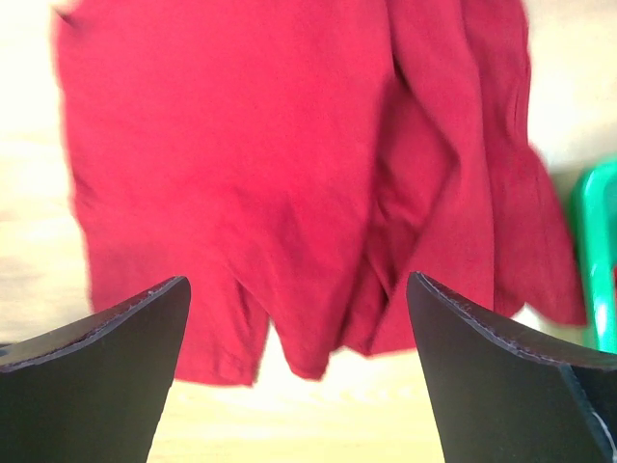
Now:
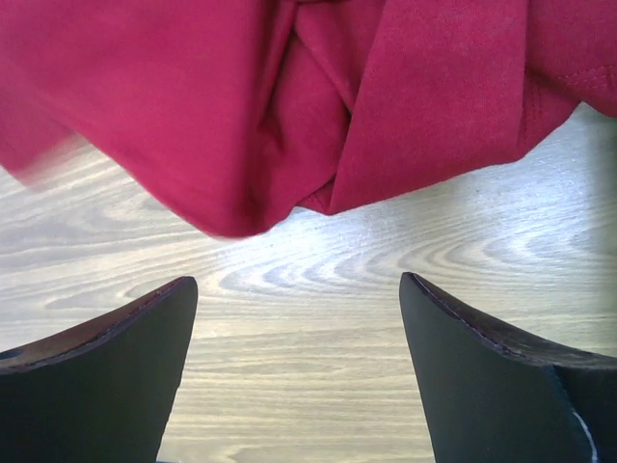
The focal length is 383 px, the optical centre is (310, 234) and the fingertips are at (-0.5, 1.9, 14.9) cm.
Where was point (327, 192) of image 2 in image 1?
[366, 341]
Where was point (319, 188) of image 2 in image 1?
[364, 342]
